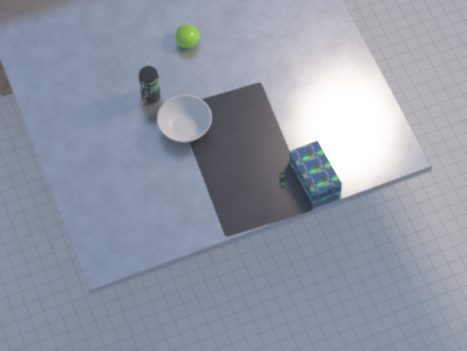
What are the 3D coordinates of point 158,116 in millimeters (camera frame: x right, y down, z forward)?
(-241, -189, 4812)

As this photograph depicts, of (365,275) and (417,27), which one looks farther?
(417,27)

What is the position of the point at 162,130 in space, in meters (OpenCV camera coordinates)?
(-0.228, -0.144, 4.791)

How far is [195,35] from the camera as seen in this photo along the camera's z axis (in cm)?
495.9

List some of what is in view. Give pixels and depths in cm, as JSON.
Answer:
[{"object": "jar", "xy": [149, 84], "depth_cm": 479.7}]

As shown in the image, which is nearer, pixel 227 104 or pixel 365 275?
pixel 227 104

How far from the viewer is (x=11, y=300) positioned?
5263 mm

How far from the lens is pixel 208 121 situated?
4.82 metres

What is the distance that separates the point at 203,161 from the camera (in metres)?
4.79

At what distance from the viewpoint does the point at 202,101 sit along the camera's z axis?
4835 mm

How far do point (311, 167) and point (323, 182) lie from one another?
0.213 feet

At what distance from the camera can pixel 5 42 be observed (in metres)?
5.03

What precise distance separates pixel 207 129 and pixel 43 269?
93.6 centimetres

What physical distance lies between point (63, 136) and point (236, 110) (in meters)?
0.57

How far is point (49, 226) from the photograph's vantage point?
540.7 cm

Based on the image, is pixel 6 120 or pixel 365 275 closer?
pixel 365 275

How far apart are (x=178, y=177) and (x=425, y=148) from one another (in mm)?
1189

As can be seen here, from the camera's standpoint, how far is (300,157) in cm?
471.2
